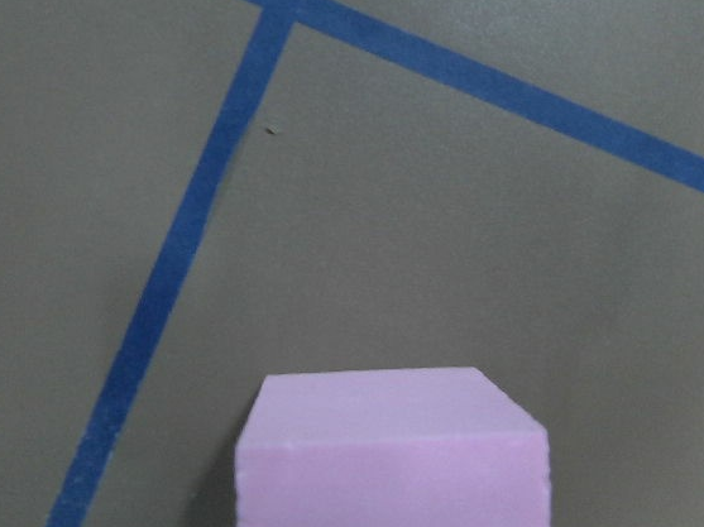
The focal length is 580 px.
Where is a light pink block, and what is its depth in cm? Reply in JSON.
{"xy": [397, 463], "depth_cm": 11.6}
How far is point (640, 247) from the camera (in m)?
0.179
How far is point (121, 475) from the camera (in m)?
0.172
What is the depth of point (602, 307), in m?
0.179
